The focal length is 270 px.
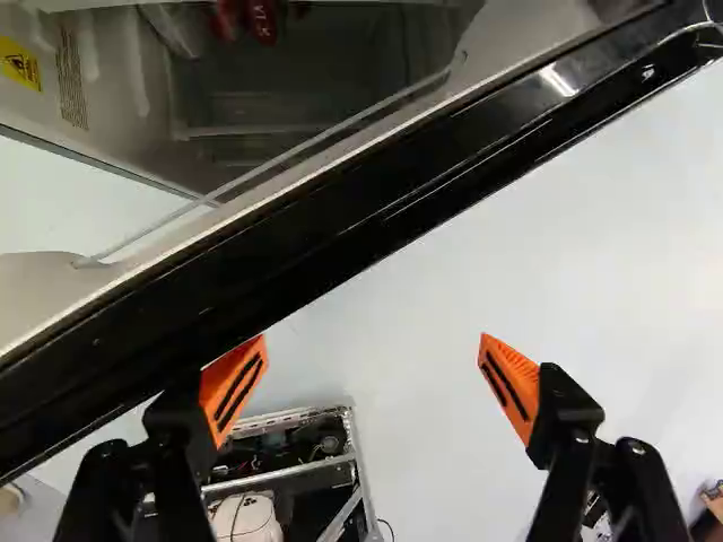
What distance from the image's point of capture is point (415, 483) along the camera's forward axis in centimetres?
104.6

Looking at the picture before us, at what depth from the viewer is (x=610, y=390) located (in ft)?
3.867

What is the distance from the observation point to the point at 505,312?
3.372 feet

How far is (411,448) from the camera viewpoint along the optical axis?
1022 mm

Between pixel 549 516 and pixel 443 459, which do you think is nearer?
pixel 549 516

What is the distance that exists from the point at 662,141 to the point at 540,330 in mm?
920

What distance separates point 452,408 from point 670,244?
46.61 inches

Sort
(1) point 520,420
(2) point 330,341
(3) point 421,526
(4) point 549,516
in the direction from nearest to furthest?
(4) point 549,516 → (1) point 520,420 → (2) point 330,341 → (3) point 421,526

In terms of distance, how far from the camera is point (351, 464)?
0.637 meters

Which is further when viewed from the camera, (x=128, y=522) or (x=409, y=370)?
(x=409, y=370)

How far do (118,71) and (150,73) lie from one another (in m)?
0.078

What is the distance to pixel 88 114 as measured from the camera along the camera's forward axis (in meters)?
0.248

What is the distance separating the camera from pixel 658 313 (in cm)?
117.2

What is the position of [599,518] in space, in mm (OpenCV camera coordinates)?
(923, 962, 1041)

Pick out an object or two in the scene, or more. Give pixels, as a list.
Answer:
- yellow warning label (19,63)

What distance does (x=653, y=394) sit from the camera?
4.072 feet

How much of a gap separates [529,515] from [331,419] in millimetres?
1096

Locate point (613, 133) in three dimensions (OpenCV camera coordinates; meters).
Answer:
(0.931, -0.568, 1.007)
